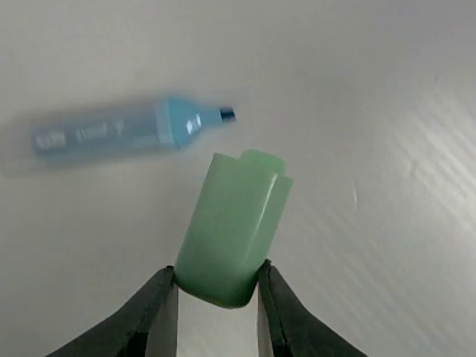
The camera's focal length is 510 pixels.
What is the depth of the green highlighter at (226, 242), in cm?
14.2
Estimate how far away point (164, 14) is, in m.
0.214
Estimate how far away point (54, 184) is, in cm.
21.8
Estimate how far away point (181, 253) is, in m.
0.143
